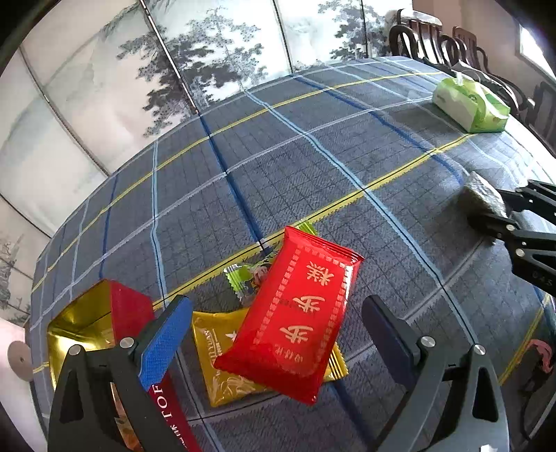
So how far away from us is the yellow packet at (x=218, y=333) in this picture, in cm? Use a full sentence.
The range from the camera to the yellow packet at (x=218, y=333) is 12.9 cm.

How far does the red packet at (x=295, y=313) lie from the point of view of this shot, in cm? Use a full sentence.
The depth of the red packet at (x=295, y=313) is 11.7 cm.

Please report how much more distance separates the camera from the spot at (x=356, y=194) than from the spot at (x=427, y=237). In cm, please. Use a full sentence.
In this image, the spot at (x=356, y=194) is behind the spot at (x=427, y=237) by roughly 3.6 cm.

what depth is the spot at (x=400, y=193) at
In cm, please. Use a full sentence.
The spot at (x=400, y=193) sits 16.9 cm from the camera.

How far away does the spot at (x=114, y=179) sit from the point where this was shot, in cm? Use a full sentence.
The distance between the lens and the spot at (x=114, y=179) is 32.9 cm.

Tell me which of the spot at (x=259, y=124) and the spot at (x=433, y=234) is more distant from the lens. Use a full sentence.
Comparing how far the spot at (x=259, y=124) and the spot at (x=433, y=234) are from the camera, the farther is the spot at (x=259, y=124).

From the red packet at (x=295, y=313), how far is the yellow packet at (x=218, y=333), in cm? Use a full sentence.
A straight line from the red packet at (x=295, y=313) to the yellow packet at (x=218, y=333) would be 5.6 cm long.

